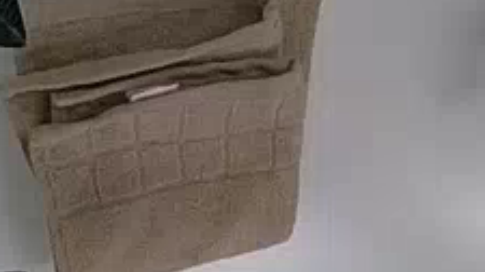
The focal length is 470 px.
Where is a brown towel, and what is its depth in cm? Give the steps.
Position in the image: (167, 169)
Endpoints: (12, 103), (299, 131)
Span in pixels = sqrt((299 - 12)**2 + (131 - 103)**2) = 288 px
Real span ~ 18.2 cm
Depth = focal length * real span / span in pixels = 470 * 18.2 / 288 = 29.7 cm
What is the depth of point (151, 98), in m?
0.27
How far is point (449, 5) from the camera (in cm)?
38.4
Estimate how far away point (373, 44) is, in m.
0.37
